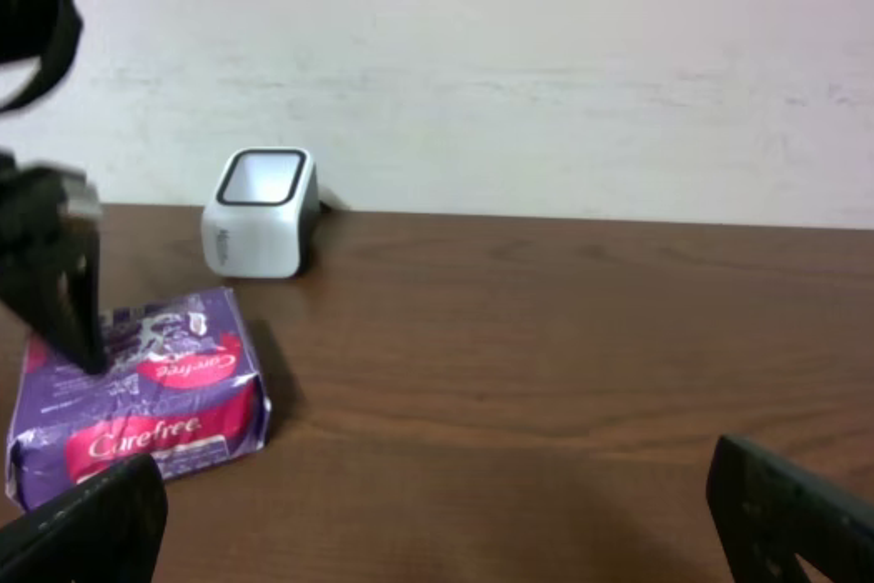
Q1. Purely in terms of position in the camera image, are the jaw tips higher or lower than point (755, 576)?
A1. higher

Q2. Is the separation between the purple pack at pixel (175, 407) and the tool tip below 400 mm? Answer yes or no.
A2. yes

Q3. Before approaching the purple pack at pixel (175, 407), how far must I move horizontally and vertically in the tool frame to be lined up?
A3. 125 mm to the left, 90 mm down

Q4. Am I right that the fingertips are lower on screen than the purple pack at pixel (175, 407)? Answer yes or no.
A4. yes

